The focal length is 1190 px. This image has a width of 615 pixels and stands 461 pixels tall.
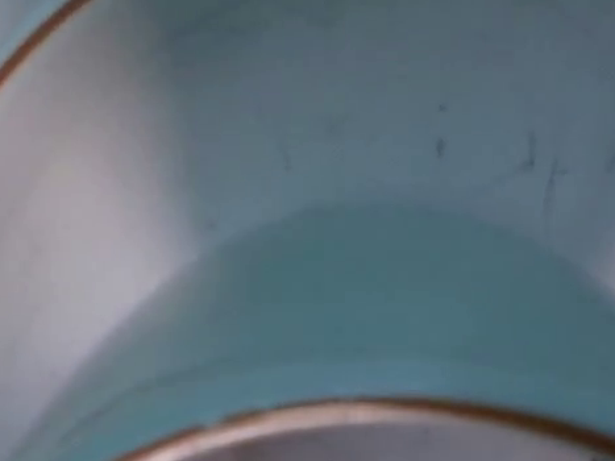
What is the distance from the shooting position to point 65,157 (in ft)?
0.514

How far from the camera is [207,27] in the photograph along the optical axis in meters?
0.152

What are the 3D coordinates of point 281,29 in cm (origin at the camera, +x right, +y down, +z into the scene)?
(-0.3, -2.6, 15.1)

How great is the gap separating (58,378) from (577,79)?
0.259 feet

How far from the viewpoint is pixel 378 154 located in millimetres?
154

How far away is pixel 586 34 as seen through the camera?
0.486 ft

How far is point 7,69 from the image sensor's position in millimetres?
154

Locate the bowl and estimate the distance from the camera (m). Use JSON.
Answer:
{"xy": [419, 78], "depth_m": 0.151}

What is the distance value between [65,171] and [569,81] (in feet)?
0.217

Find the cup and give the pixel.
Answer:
(393, 315)

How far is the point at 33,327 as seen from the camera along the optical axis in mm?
160

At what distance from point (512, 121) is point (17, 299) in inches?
2.75

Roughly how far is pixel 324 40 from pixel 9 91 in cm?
4.2

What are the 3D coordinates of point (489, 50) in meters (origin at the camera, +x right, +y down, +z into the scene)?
(0.023, -0.023, 0.150)

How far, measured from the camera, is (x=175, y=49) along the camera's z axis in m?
0.153

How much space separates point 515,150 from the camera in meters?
0.152
